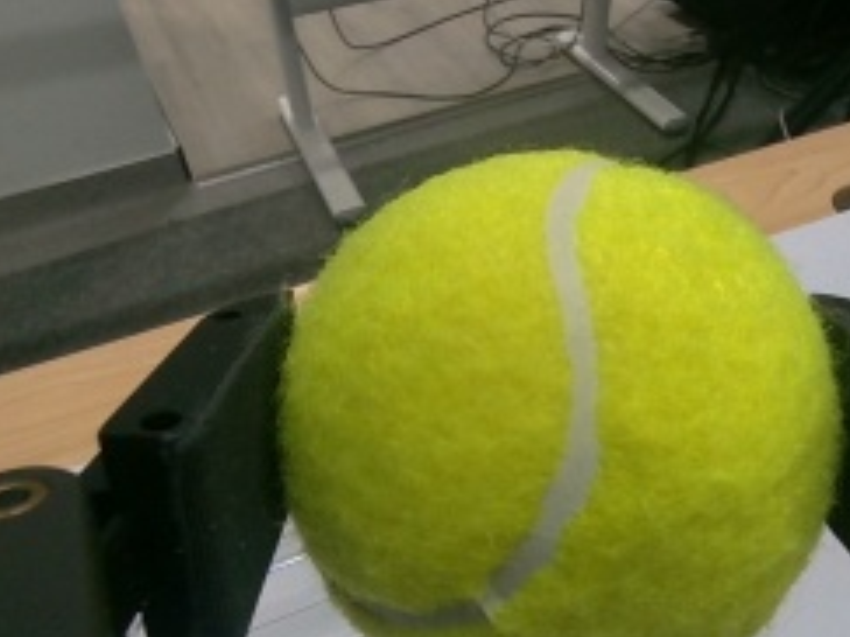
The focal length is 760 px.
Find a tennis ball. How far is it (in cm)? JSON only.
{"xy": [557, 404], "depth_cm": 7.7}
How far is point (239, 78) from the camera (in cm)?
195.3
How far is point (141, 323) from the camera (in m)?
1.352
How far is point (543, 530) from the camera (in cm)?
7.9
